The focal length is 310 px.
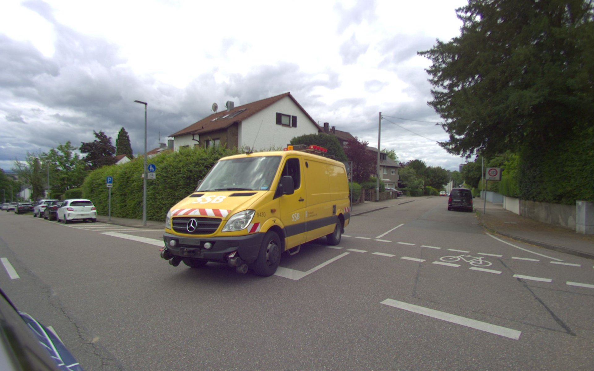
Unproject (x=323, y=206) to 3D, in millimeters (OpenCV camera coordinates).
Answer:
(736, 519, 7357)

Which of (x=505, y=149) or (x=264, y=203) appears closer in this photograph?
(x=264, y=203)

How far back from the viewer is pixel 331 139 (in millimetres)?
21597

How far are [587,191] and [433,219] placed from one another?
7.57m

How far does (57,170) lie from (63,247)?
154 ft

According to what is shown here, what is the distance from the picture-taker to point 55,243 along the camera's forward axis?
1037cm

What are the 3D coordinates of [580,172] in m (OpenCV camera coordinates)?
(10.66, -0.44, 11.44)

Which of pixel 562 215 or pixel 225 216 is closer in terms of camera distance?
pixel 225 216

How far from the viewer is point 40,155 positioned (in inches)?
1522

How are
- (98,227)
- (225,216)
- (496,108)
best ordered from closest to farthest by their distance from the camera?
(225,216) → (496,108) → (98,227)

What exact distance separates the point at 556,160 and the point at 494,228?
368 centimetres

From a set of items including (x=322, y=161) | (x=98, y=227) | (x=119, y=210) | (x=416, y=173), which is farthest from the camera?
(x=416, y=173)

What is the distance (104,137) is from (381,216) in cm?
5524

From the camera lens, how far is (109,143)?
56570mm

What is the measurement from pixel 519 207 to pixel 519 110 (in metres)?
12.4

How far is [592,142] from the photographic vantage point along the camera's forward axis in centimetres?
1074

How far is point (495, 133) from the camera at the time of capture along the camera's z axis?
1331 centimetres

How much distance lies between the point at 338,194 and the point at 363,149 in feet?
82.2

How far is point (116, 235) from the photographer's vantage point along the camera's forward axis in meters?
12.5

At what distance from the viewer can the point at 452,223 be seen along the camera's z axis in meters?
16.5

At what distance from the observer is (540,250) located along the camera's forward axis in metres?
8.45

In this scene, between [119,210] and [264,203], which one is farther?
[119,210]

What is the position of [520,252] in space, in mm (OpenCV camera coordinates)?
(5996, 1733, 8106)
